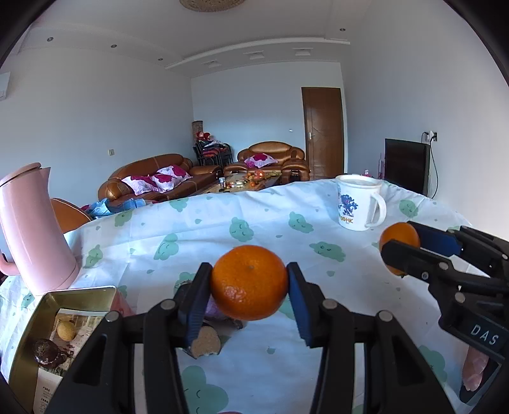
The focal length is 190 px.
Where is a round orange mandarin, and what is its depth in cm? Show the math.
Position in the image: (249, 282)
Endpoints: (210, 283), (288, 283)
Size in the image = 288 - 210 = 78 px
True size: about 4.3 cm
Depth = focal length * true size / size in the image = 190 * 4.3 / 78 = 10.5 cm
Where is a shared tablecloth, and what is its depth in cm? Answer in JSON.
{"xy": [254, 217], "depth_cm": 40.0}
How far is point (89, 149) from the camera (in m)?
1.819
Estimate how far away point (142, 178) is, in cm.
222.6
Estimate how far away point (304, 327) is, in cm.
7.2
